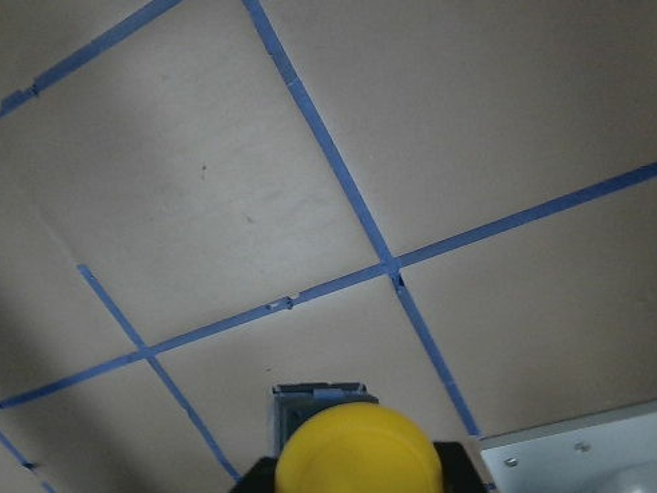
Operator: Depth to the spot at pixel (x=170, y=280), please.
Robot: 52.7 cm
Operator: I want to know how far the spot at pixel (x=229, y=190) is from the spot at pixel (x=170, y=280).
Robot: 10.6 cm
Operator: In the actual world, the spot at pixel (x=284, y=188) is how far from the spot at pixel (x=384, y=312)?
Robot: 13.1 cm
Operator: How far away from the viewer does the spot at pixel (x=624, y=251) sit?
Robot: 44.6 cm
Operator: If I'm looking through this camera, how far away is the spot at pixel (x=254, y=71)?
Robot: 42.6 cm
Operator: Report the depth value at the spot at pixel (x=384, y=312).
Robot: 50.6 cm
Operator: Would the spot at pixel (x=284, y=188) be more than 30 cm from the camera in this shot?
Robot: yes
